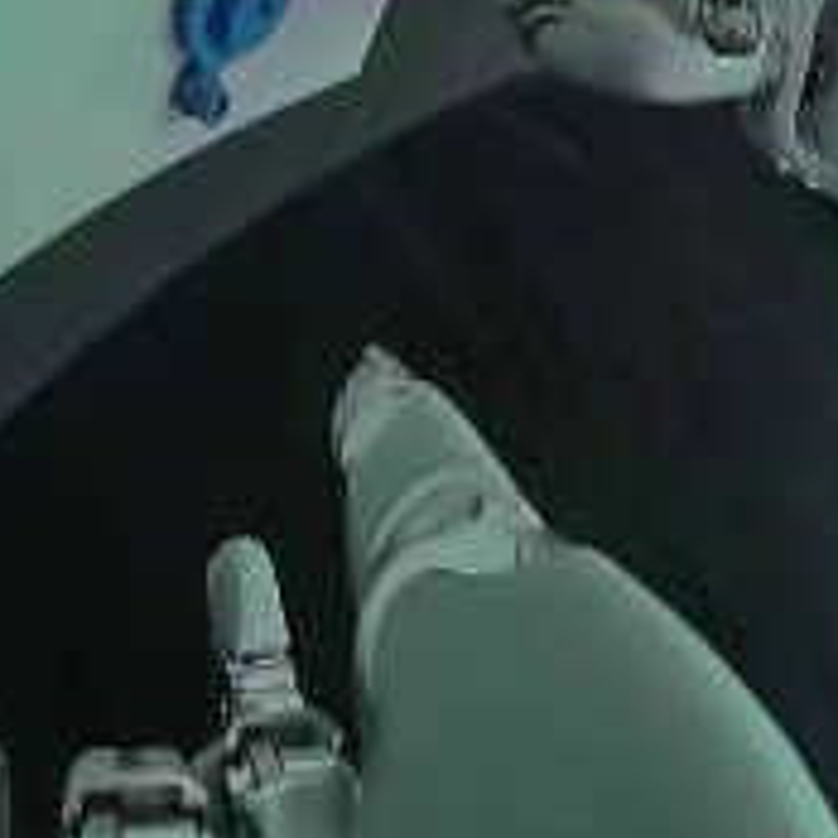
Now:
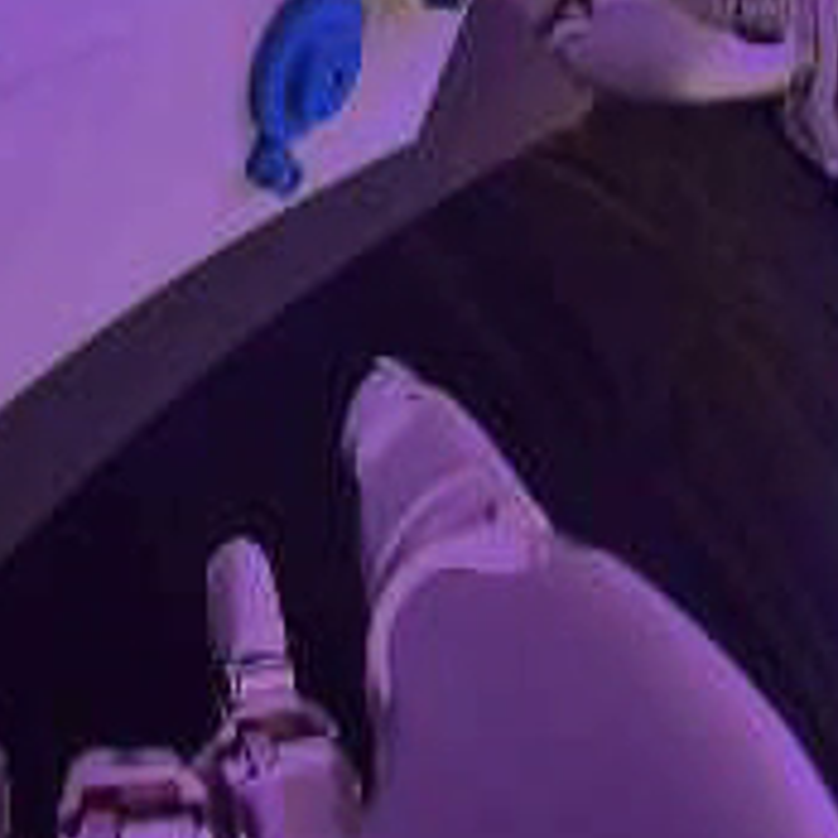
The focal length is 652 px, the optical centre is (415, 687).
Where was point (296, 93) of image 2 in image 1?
[223, 21]
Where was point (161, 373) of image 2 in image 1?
[86, 308]
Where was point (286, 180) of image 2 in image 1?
[214, 109]
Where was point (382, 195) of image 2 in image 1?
[323, 130]
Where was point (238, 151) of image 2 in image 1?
[162, 79]
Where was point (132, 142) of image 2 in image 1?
[45, 69]
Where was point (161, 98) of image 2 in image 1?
[76, 24]
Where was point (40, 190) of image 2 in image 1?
out of view
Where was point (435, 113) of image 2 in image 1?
[377, 48]
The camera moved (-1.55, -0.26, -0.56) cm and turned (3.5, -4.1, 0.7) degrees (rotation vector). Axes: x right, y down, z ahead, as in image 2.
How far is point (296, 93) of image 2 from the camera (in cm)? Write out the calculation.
Match in image 1: (223, 21)
Lens distortion: too large to triangulate
Estimated depth: about 21.9 cm
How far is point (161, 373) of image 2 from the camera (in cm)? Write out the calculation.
Match in image 1: (86, 308)
Lens distortion: too large to triangulate
Estimated depth: about 31.8 cm
